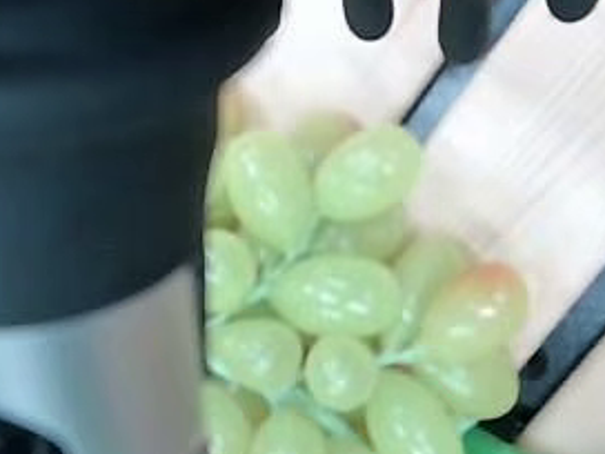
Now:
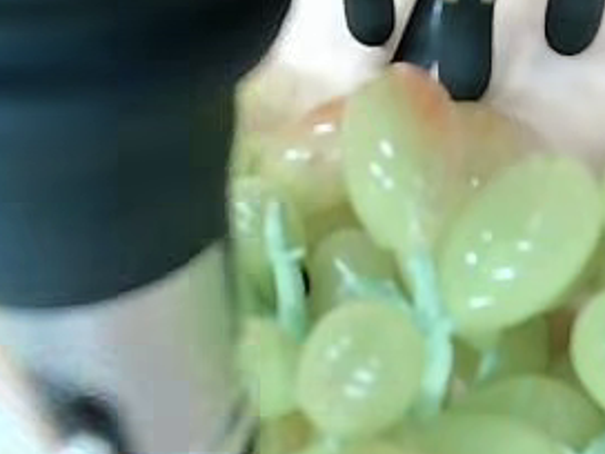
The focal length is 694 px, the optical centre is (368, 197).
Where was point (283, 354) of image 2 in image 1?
hidden
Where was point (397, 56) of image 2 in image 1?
hidden
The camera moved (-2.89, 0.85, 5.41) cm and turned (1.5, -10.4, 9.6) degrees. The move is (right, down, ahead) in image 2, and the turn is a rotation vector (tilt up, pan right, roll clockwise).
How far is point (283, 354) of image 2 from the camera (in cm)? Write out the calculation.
Match in image 1: hidden, so can't triangulate
Estimated depth ≈ 12.6 cm
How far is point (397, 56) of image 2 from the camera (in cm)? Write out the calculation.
Match in image 1: hidden, so can't triangulate
Estimated depth ≈ 17.9 cm
